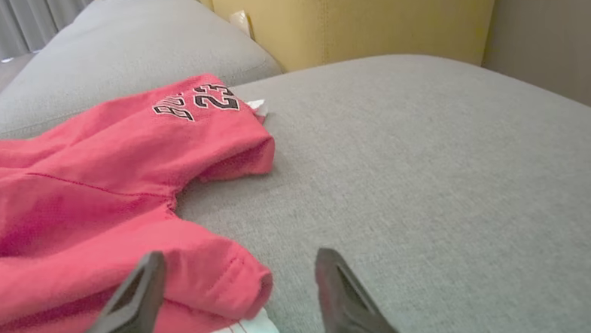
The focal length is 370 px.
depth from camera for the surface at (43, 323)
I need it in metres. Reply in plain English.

Roughly 0.131 m.

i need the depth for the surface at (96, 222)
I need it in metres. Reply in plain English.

The surface at (96, 222) sits about 0.188 m away.

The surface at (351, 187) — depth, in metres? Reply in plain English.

Approximately 0.237 m.

